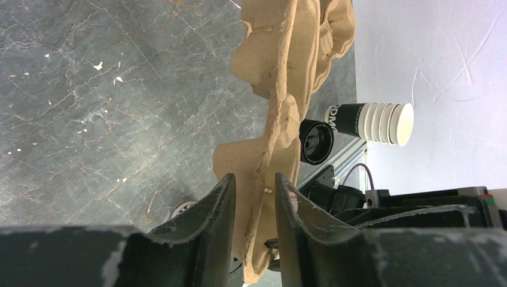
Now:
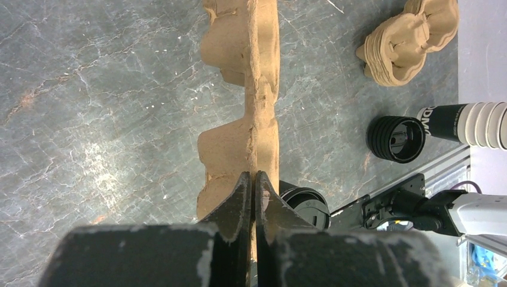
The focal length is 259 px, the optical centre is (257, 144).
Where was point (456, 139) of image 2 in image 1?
[357, 135]
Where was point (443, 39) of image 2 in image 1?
[344, 47]
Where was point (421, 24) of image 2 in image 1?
[325, 33]
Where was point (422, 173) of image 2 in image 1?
[331, 164]
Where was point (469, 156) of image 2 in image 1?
[366, 143]
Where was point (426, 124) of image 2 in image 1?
[333, 121]
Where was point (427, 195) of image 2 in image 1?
[336, 182]
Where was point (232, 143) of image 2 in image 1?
moved
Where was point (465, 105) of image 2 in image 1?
[363, 105]
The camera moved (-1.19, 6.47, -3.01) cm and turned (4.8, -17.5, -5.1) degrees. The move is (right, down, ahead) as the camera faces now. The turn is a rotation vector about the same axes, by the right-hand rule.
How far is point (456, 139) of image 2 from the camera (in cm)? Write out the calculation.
Same point in image 1: (357, 135)
Lens distortion: small
Corrected for the turn = (357, 135) rotated by (-4.8, 17.5, 5.1) degrees = (464, 172)
Shift in y = 172 - 139 = 33 px
Pixels from centre = 172 - 144 = 28 px
Depth = (focal length × move down - pixels from centre × move ahead) / shift = (259 × 6.47 - 28 × (-3.01)) / 33 = (1675.73 - (-84.28)) / 33 = 1760.01 / 33 = 53.3 cm
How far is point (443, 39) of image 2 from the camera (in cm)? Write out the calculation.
Same point in image 1: (344, 47)
Lens distortion: small
Corrected for the turn = (344, 47) rotated by (-4.8, 17.5, 5.1) degrees = (450, 70)
Shift in y = 70 - 39 = 31 px
Pixels from centre = 70 - 144 = -74 px
Depth = (focal length × move down - pixels from centre × move ahead) / shift = (259 × 6.47 - (-74) × (-3.01)) / 31 = (1675.73 - 222.74) / 31 = 1452.99 / 31 = 46.9 cm
